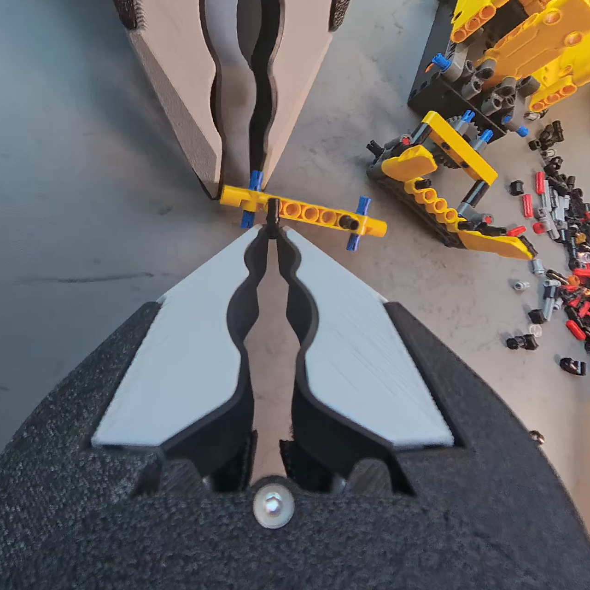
Report the depth value at point (318,135). 187 mm
Please tell me whether point (123,349) or point (77,164) is farther from the camera. point (77,164)
I'm wondering how far the yellow beam @ (306,213) is from the small black pin @ (272,208). 20 mm
Could you check if point (386,157) is closer to the camera than 80 mm? no
From the camera, how far is the small black pin @ (272,208)? 146 mm
Which of point (469,225) and the yellow beam @ (306,213) is the camera farther from? point (469,225)
Is it more than 500 mm from the camera to point (560,253)? no
Tell me the distance from the viewpoint to point (83,374). 75 mm
